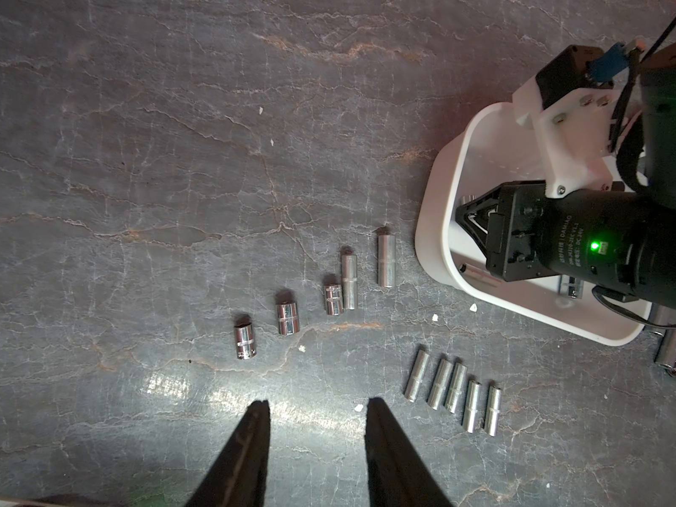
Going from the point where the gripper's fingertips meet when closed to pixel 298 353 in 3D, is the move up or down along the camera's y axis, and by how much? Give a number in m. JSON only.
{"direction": "down", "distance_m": 0.038}

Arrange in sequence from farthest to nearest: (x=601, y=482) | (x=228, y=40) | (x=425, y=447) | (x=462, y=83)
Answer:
(x=601, y=482) > (x=462, y=83) > (x=425, y=447) > (x=228, y=40)

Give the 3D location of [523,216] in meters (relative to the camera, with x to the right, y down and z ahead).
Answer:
(0.131, -0.025, 0.212)

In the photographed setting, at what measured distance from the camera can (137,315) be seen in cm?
22.3

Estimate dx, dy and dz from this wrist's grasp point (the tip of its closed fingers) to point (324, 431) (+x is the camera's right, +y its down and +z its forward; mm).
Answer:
(-7, 108, 174)

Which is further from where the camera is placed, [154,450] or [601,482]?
[601,482]

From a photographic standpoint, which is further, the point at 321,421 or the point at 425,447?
the point at 425,447

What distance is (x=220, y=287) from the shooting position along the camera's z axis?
244 millimetres

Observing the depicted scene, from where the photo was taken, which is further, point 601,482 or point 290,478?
point 601,482

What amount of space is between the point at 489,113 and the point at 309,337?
243 mm

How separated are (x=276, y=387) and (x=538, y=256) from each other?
23.5 centimetres

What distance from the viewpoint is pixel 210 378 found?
0.24m

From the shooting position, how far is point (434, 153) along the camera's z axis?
31.4 centimetres

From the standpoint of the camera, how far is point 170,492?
228mm

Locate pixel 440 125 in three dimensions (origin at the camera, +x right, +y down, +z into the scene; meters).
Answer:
(0.110, -0.130, 0.317)

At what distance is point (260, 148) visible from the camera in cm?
25.8

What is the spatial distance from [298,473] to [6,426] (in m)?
0.23

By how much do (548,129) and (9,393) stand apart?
1.429 ft

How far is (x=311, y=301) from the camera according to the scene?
0.27 meters

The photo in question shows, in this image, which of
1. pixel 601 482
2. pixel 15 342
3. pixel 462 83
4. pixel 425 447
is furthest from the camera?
pixel 601 482

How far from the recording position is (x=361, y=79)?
11.42 inches

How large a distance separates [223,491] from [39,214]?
26.6 centimetres

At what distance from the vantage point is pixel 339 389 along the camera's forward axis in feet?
0.90

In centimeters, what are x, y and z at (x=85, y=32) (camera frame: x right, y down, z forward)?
(-20.7, -17.0, 21.6)

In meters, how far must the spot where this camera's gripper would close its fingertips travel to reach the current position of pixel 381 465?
0.03

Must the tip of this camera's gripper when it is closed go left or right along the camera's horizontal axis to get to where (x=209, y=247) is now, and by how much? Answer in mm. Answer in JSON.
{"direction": "left", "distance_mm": 106}

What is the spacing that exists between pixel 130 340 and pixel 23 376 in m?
0.08
